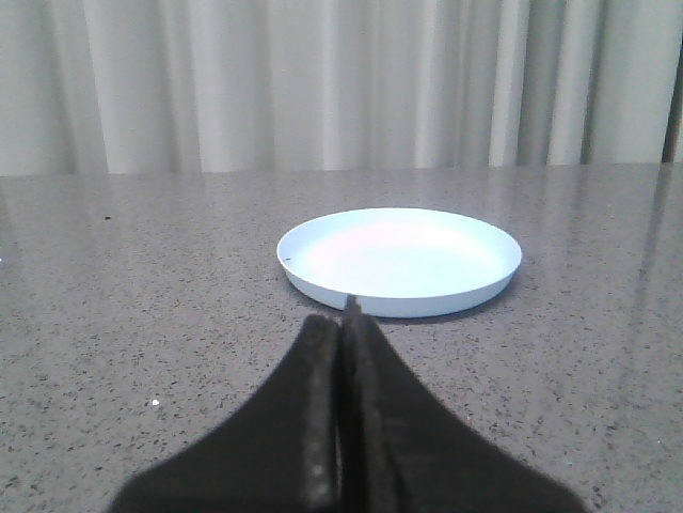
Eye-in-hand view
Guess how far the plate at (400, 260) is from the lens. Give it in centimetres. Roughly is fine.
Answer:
43 centimetres
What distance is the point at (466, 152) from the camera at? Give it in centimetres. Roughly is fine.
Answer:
76 centimetres
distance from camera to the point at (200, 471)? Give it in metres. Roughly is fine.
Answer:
0.06 metres
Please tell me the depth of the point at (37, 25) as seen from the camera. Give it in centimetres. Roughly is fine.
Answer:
69 centimetres
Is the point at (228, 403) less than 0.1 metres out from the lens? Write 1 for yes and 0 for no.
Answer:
0
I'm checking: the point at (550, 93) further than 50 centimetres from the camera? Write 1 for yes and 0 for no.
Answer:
1
